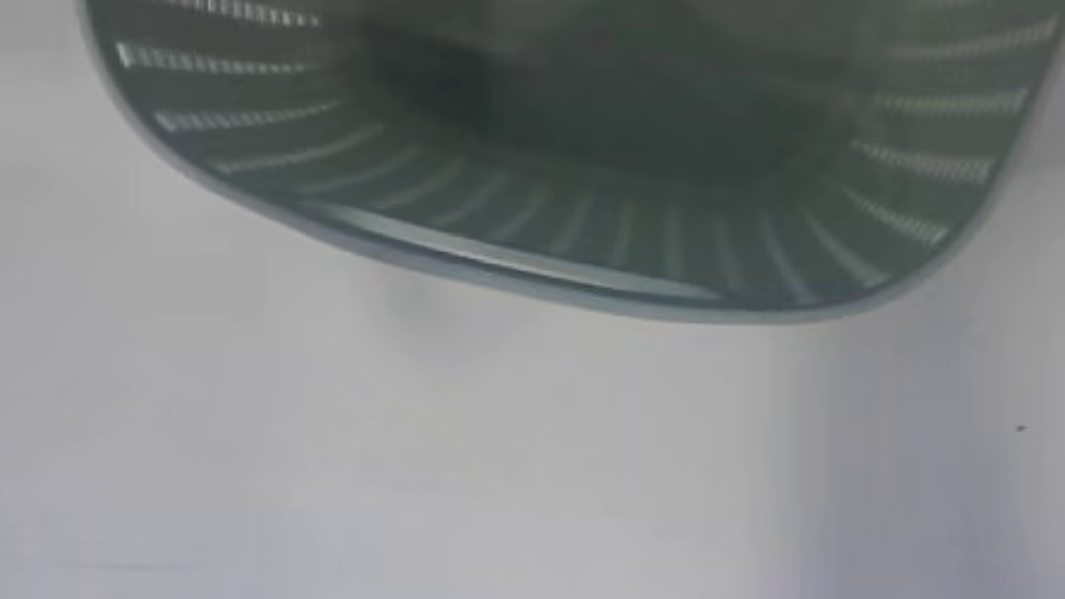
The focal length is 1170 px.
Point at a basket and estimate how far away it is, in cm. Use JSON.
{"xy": [563, 228], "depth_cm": 22.9}
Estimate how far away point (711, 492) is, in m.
0.283
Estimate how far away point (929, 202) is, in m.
0.203
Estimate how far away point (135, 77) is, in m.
0.188
